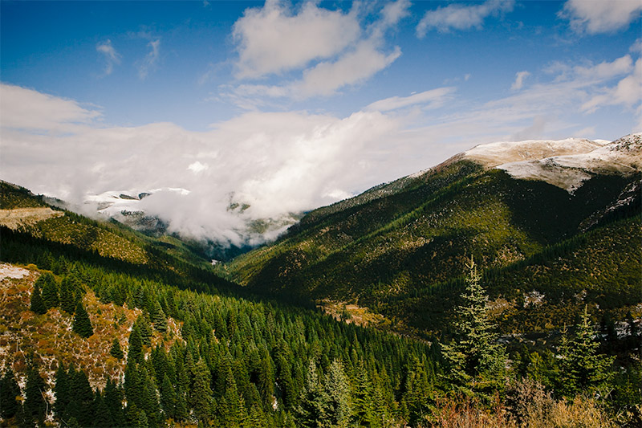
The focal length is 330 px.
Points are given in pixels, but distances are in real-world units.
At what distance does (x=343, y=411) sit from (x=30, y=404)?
2075 inches

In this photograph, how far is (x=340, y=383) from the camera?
39719 millimetres

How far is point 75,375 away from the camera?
58781 mm

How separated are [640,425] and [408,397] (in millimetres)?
67044

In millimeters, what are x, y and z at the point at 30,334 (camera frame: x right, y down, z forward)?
(-56368, 23325, 63156)

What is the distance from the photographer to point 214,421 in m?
66.3

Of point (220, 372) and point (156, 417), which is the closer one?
point (156, 417)

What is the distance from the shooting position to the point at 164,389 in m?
65.8

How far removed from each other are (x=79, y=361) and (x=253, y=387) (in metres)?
36.1

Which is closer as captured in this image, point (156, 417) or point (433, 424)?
point (433, 424)

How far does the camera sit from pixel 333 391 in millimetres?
37031

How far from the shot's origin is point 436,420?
2264 cm

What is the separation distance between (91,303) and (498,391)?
8794 centimetres

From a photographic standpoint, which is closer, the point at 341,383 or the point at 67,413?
the point at 341,383

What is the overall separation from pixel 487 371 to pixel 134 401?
63.9 m

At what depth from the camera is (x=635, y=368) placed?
71750mm

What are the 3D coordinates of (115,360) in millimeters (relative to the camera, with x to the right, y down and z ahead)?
(-44049, 31255, 69750)

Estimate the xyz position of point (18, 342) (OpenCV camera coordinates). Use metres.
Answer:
(-56.17, 23.81, 60.44)

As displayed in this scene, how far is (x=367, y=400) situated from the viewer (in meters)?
55.9

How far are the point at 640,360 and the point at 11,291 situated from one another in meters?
141

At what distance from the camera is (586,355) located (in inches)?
1476

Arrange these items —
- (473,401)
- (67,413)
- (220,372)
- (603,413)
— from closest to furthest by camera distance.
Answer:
(603,413)
(473,401)
(67,413)
(220,372)

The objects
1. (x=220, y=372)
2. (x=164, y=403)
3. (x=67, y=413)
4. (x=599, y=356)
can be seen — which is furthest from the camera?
(x=220, y=372)
